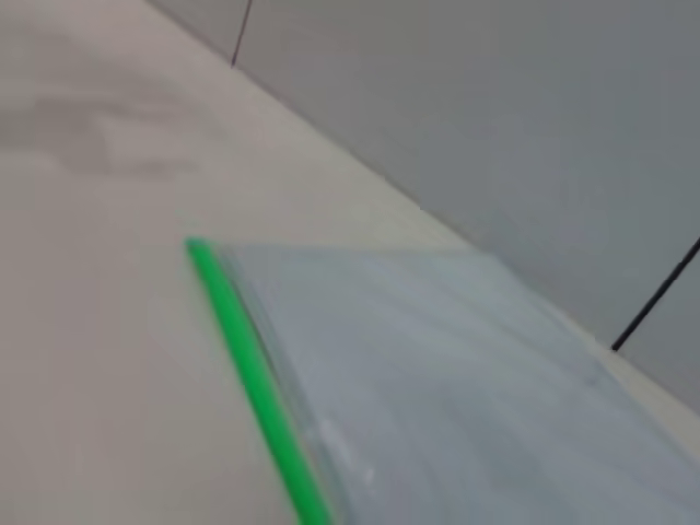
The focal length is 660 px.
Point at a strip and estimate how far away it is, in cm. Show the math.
Position in the image: (236, 327)
Endpoints: (244, 386), (272, 375)
Span in the image = √((272 − 244)² + (386 − 375)²) = 30 px
Physical span ≈ 1.4 cm
Depth = focal length × physical span / span in the image = 660 × 1.4 / 30 = 30.8 cm
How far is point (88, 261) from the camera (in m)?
0.316
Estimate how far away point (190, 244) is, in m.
0.356
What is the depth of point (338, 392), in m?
0.310
